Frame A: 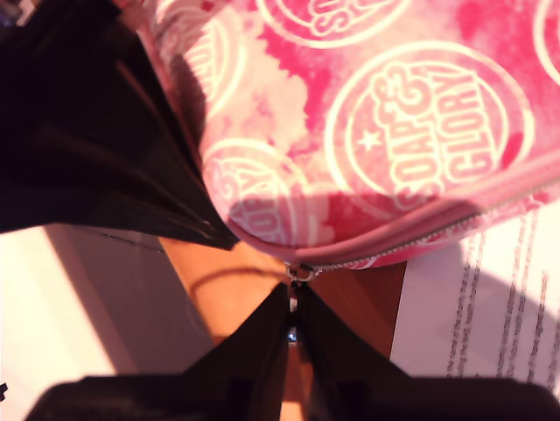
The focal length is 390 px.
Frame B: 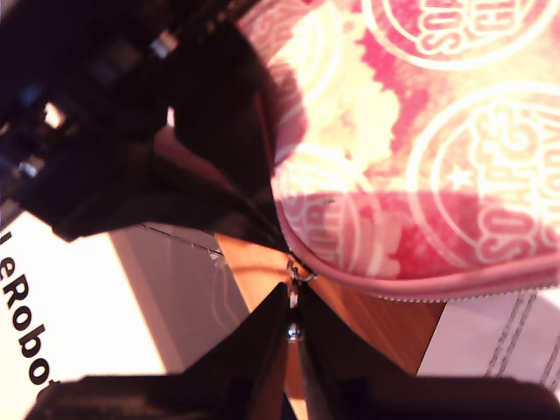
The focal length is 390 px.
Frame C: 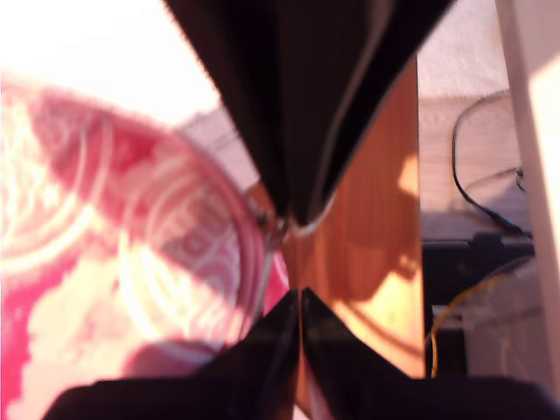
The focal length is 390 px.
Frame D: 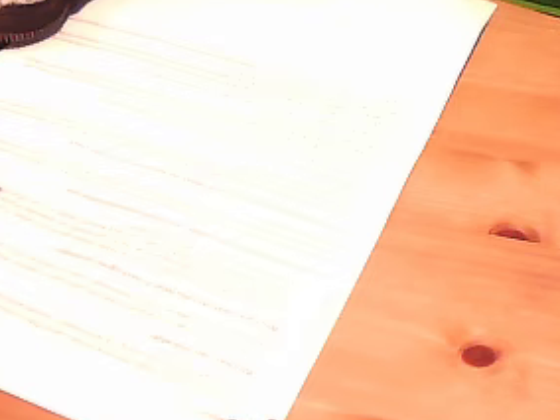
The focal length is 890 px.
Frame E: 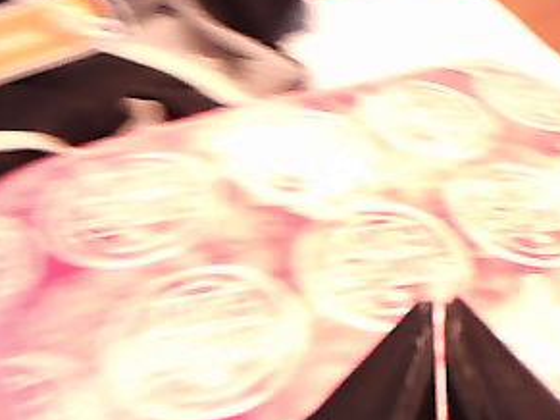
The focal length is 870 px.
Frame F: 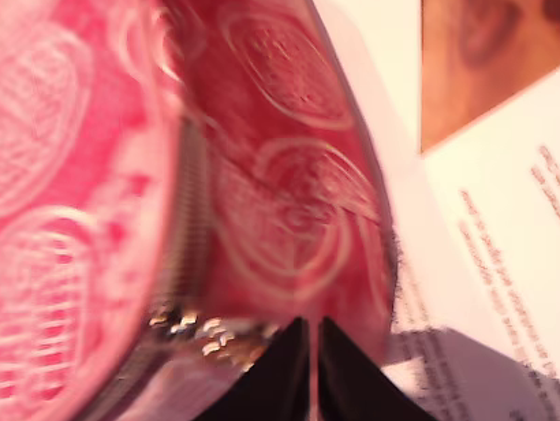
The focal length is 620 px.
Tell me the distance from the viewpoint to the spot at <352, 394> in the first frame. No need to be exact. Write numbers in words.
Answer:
Six centimetres.
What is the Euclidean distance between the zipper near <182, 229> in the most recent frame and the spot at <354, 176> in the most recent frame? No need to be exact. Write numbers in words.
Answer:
Eight centimetres.
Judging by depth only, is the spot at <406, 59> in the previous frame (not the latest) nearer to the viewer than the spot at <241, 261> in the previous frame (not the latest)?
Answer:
Nope.
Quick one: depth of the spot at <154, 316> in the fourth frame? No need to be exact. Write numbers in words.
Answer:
Thirty-two centimetres.
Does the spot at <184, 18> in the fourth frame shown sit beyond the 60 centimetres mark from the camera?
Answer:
Nope.
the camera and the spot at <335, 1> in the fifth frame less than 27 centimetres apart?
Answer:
Nope.
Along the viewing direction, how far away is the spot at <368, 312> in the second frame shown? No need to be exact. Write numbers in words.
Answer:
Twenty-one centimetres.
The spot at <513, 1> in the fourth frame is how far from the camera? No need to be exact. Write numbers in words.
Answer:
Forty-seven centimetres.
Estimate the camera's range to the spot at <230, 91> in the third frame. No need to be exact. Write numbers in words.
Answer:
Eight centimetres.
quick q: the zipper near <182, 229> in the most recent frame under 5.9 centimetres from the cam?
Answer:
Nope.
